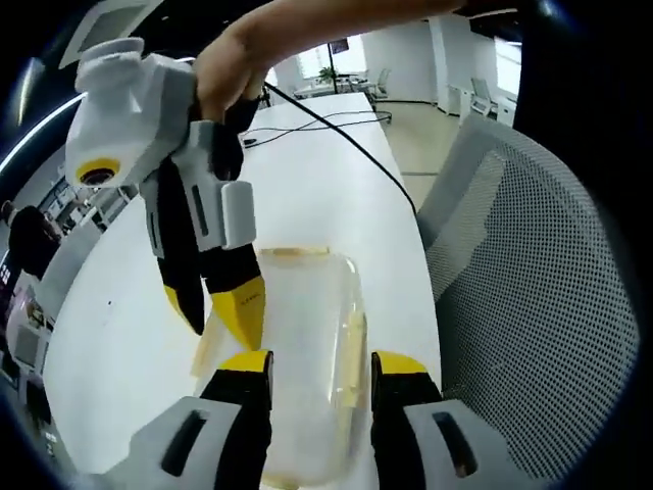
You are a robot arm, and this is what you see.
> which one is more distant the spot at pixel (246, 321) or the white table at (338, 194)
the white table at (338, 194)
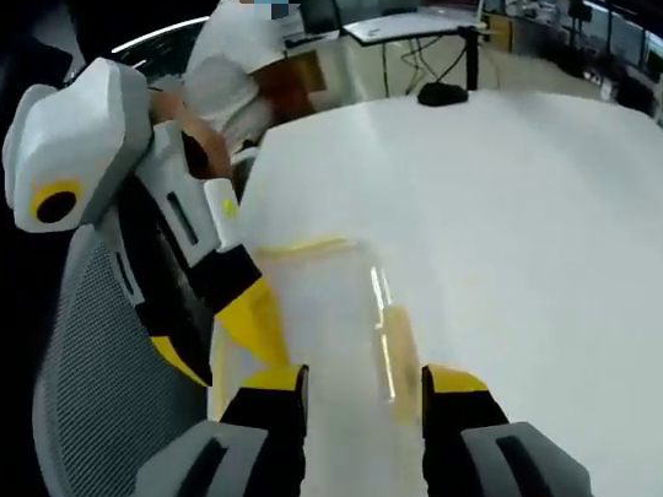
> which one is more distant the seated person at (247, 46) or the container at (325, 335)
the seated person
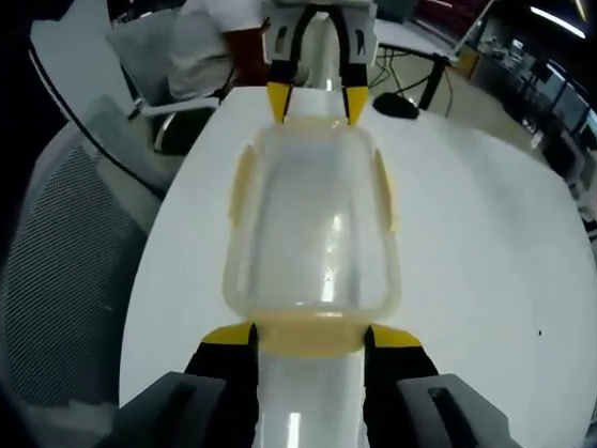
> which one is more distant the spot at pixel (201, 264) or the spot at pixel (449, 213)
the spot at pixel (449, 213)
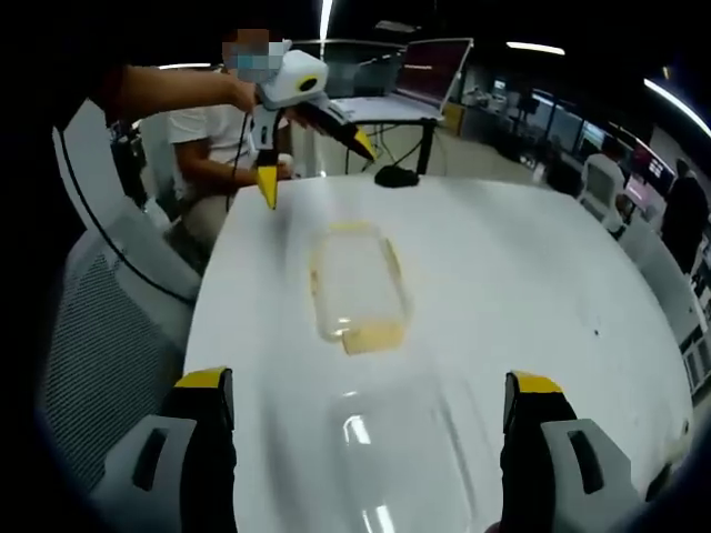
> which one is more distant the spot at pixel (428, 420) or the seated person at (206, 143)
the seated person at (206, 143)
